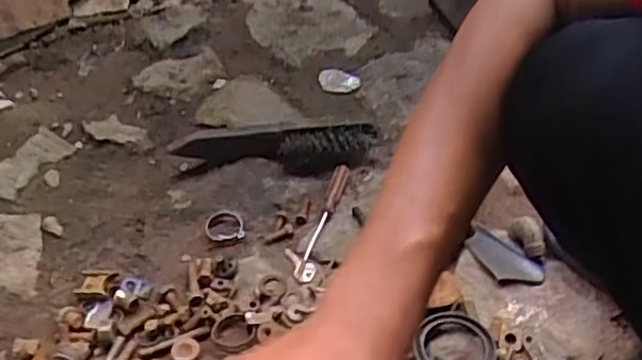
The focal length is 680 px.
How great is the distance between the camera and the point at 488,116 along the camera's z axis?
0.364 meters

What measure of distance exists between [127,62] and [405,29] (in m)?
0.381

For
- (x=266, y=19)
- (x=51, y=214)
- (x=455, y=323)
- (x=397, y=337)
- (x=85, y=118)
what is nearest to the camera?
(x=397, y=337)

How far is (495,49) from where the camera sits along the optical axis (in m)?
0.363

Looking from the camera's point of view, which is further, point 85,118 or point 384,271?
point 85,118

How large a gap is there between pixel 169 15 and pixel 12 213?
0.352m

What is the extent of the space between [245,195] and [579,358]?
1.214 feet

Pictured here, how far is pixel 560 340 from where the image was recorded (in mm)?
622

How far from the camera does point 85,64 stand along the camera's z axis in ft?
2.928

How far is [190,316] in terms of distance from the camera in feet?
2.133

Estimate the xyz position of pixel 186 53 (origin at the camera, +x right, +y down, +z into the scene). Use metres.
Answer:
(-0.174, -0.163, 0.875)

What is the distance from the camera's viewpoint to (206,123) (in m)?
0.795

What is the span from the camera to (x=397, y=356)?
33.7 cm

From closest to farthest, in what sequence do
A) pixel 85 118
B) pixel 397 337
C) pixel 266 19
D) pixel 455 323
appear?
pixel 397 337, pixel 455 323, pixel 85 118, pixel 266 19

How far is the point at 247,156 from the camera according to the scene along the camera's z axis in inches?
30.16

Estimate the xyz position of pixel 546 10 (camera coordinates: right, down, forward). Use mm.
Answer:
(121, -91, 364)

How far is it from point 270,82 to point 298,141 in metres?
0.142

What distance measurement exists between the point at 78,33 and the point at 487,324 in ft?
2.174

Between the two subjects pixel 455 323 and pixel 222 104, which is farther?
pixel 222 104

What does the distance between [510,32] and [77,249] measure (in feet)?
1.700

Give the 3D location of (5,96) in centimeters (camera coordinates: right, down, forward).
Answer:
(-39.8, -10.6, 85.6)

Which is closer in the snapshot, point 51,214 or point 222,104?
point 51,214

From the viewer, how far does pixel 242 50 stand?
89.3cm
